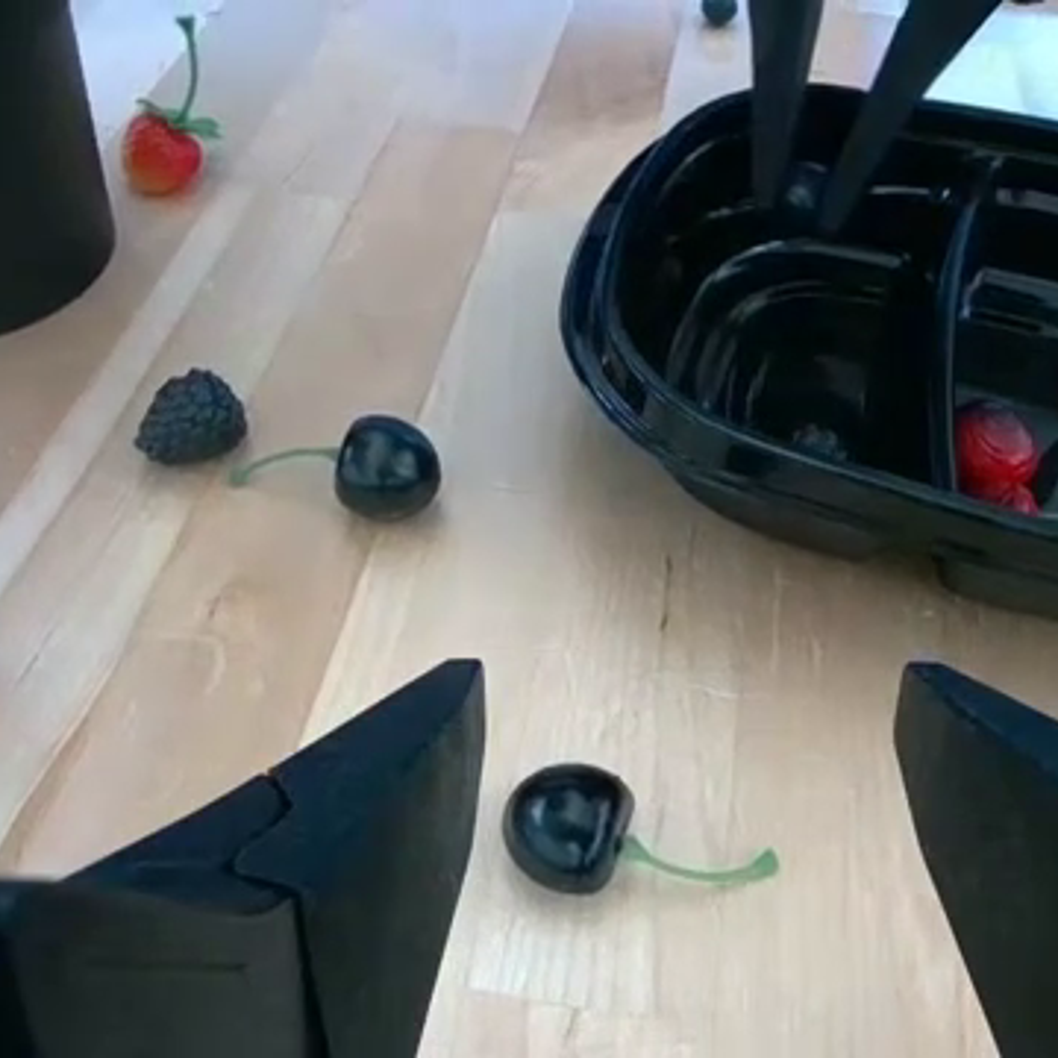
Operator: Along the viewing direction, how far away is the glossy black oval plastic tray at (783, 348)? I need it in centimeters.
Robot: 28.0 cm.
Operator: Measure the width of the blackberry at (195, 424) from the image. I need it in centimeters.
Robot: Approximately 2.6 cm.
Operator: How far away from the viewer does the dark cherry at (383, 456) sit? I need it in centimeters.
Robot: Roughly 23.0 cm from the viewpoint.
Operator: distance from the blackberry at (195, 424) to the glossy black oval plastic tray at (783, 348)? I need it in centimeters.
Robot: Somewhere around 16.3 cm.
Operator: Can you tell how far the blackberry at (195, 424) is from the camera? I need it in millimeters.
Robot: Roughly 239 mm from the viewpoint.
